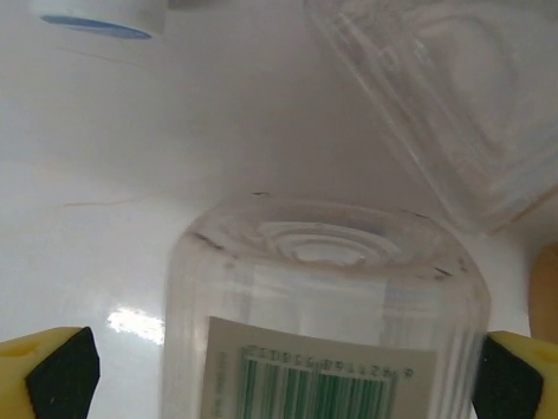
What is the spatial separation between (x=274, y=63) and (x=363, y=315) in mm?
83

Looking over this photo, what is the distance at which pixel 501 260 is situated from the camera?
0.438ft

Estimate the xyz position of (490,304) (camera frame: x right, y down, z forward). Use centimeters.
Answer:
(6.1, 2.7, 13.6)

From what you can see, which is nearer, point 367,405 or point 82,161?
point 367,405

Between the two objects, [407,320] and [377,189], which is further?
[377,189]

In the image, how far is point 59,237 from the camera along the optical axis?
0.494 feet

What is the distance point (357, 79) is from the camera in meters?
0.129

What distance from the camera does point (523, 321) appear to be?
0.136 meters

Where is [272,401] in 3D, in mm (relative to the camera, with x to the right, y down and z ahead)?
(-1, 31, 77)

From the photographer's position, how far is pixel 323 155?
0.442 feet

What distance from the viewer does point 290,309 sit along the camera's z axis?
7.5 centimetres

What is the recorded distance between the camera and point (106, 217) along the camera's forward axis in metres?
0.147

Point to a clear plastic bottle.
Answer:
[320,340]

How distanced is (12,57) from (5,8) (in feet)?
0.048

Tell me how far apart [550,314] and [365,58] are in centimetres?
8.0

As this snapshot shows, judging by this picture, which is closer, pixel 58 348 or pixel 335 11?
pixel 58 348

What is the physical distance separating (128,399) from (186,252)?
0.057 m

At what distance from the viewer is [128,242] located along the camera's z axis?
0.148m
